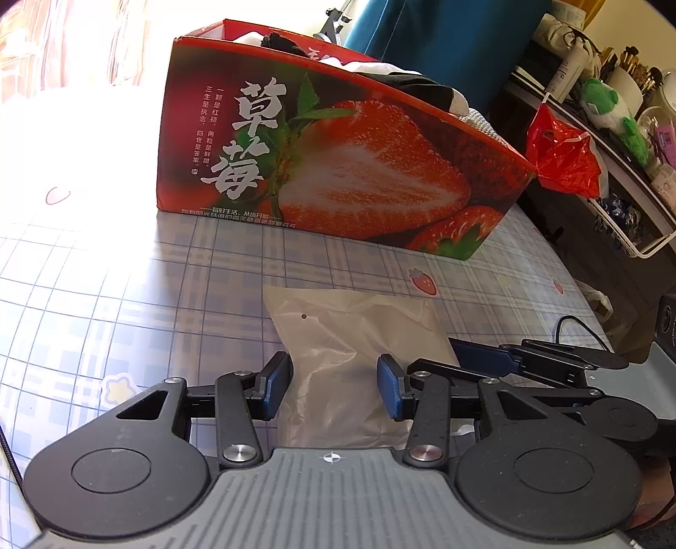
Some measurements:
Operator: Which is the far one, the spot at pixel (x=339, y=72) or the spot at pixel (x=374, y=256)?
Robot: the spot at pixel (x=374, y=256)
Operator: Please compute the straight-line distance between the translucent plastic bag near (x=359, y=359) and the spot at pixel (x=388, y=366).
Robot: about 0.044 metres
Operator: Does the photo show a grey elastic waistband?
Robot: no
